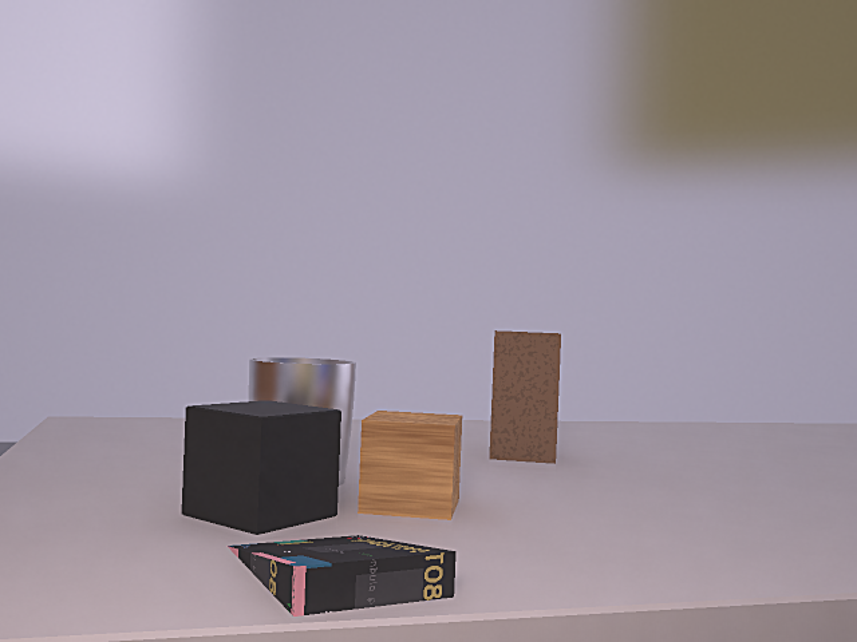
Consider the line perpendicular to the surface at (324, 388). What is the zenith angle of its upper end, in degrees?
89

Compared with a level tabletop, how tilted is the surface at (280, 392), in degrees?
89

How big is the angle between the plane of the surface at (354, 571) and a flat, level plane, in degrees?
90

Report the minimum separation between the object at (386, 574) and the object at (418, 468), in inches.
1.8

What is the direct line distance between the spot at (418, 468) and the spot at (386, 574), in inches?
5.8

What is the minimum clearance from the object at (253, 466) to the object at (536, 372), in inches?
9.1

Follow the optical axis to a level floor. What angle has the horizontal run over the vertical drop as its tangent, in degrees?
90

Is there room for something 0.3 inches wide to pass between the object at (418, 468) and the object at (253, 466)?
yes

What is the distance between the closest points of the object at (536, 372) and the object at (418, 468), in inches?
6.4

